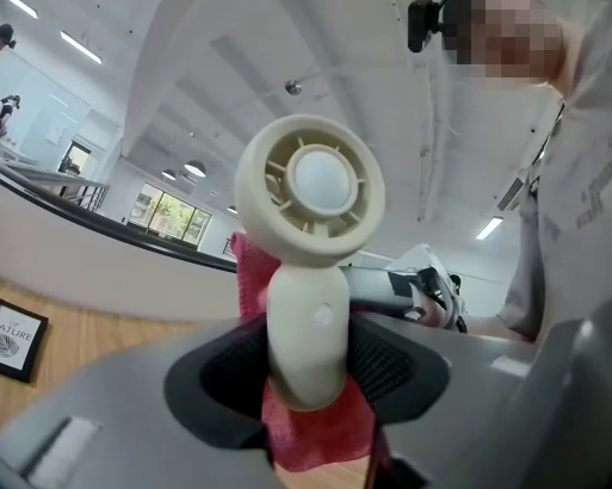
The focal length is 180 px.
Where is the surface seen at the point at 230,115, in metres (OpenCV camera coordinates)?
(-1.717, -2.888, 3.289)

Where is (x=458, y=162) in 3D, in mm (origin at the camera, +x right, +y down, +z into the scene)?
(2701, -1388, 2393)

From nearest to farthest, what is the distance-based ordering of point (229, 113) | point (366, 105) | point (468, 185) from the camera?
point (366, 105), point (468, 185), point (229, 113)

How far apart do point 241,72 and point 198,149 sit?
3.697m

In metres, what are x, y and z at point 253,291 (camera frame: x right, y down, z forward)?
(-0.036, 0.033, 0.121)

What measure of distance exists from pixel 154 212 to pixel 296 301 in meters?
7.665

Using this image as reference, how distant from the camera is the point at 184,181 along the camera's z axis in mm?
5645

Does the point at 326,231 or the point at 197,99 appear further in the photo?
the point at 197,99

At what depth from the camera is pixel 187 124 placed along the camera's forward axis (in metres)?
3.717

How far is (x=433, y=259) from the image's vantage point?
6.46 inches

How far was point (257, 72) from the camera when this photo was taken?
2195 millimetres

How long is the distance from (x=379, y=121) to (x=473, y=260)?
4.632 meters

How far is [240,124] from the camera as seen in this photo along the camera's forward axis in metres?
3.561

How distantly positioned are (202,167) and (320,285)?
433.9cm

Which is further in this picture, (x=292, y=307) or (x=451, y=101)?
(x=451, y=101)

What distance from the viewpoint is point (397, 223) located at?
5.426 m

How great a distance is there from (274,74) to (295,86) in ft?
4.156

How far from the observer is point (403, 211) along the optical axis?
200.62 inches

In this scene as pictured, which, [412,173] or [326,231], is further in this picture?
[412,173]

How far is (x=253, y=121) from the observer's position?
3349mm

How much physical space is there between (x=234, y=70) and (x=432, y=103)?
301.4 cm

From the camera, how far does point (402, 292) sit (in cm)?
13.1

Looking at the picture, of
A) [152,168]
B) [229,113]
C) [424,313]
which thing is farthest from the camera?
[152,168]
